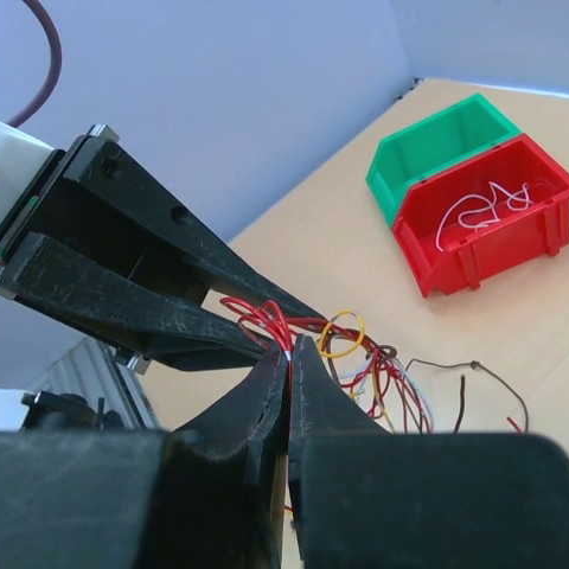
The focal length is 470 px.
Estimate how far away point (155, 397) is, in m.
0.612
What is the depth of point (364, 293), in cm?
57.7
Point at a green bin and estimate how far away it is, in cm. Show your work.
Pixel: (470, 127)
Opposite edges: (372, 192), (492, 107)
Apparent size = √((492 - 372)² + (192 - 107)²) = 147 px
Real size ≈ 18.0 cm
Depth = focal length × real size / apparent size = 470 × 18.0 / 147 = 57.6 cm
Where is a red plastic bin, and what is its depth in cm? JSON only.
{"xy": [493, 231], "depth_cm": 45.2}
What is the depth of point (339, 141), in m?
0.867
